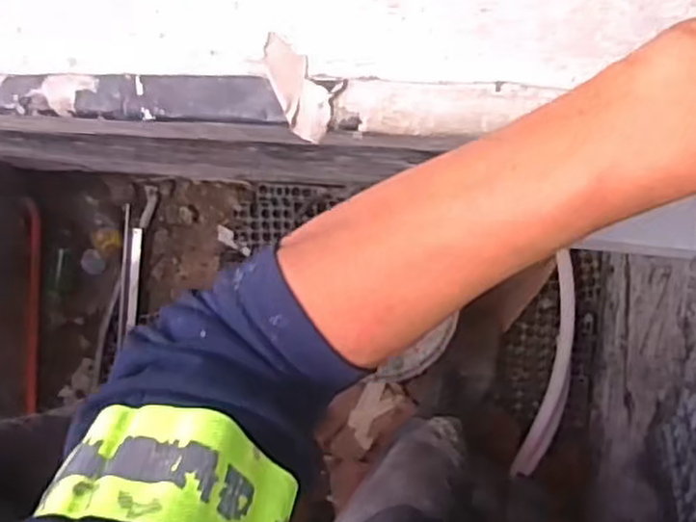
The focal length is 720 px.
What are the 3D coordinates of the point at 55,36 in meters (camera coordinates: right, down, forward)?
(-0.165, -0.127, 0.408)

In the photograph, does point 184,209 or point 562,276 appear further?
point 184,209

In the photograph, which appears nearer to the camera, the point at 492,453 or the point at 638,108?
the point at 638,108

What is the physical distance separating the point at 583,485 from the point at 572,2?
1.289 m

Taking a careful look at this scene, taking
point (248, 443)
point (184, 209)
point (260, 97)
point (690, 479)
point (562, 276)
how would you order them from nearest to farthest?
1. point (248, 443)
2. point (260, 97)
3. point (690, 479)
4. point (562, 276)
5. point (184, 209)

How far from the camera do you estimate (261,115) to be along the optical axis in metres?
0.391

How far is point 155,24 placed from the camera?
0.400 metres

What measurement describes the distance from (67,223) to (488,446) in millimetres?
1059

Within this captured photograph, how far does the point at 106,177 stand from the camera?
158.0cm

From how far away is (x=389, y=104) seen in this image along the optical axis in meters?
0.380

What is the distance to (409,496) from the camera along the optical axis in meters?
0.744

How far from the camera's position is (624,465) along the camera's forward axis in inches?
46.95

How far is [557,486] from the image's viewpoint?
1455mm

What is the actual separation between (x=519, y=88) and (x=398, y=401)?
1166 mm

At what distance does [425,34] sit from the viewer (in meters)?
0.378

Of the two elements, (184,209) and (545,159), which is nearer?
(545,159)

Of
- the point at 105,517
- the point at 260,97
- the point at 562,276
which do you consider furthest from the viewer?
the point at 562,276

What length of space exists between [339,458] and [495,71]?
1.255m

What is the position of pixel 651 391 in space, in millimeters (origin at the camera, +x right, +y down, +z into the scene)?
(435, 188, 1039)

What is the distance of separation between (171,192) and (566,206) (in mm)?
1446

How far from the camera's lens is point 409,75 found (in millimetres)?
379

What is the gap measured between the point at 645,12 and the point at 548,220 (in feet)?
0.513

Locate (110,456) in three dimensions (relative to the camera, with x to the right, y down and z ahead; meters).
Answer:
(-0.088, 0.073, 0.268)
